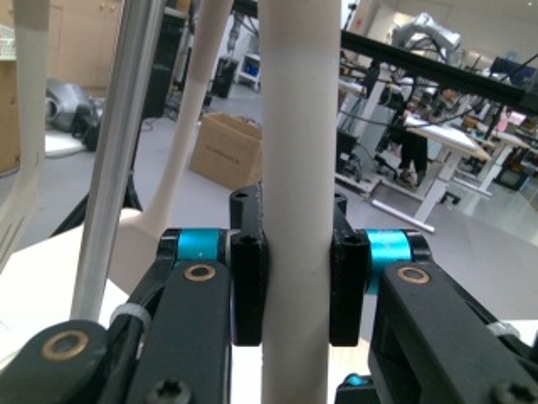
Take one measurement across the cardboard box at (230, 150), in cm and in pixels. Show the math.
True span ≈ 41.1 cm
Edges: (221, 184), (240, 119)
Span in pixels = √((240 - 221)² + (184 - 119)²) = 68 px
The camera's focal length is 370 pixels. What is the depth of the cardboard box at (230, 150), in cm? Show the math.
Depth = focal length × true span / span in pixels = 370 × 41.1 / 68 = 223.6 cm
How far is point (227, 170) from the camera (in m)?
2.207
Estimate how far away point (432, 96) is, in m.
3.377
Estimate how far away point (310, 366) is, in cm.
8.4
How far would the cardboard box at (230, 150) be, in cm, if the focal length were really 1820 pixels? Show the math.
Depth = focal length × true span / span in pixels = 1820 × 41.1 / 68 = 1100.0 cm
